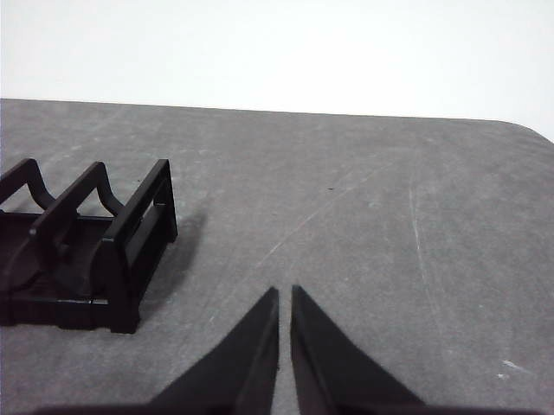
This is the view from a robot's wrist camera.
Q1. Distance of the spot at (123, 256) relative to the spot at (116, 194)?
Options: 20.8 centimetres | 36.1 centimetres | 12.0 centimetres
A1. 20.8 centimetres

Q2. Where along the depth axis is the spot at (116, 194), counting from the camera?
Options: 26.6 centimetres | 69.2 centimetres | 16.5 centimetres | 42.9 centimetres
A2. 42.9 centimetres

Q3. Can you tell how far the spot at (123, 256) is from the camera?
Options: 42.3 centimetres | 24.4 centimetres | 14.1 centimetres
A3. 24.4 centimetres

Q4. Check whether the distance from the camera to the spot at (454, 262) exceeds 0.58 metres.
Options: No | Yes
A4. No

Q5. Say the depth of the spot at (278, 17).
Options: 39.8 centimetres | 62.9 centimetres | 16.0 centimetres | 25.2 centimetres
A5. 62.9 centimetres

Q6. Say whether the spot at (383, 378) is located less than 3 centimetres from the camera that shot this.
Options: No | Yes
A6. No

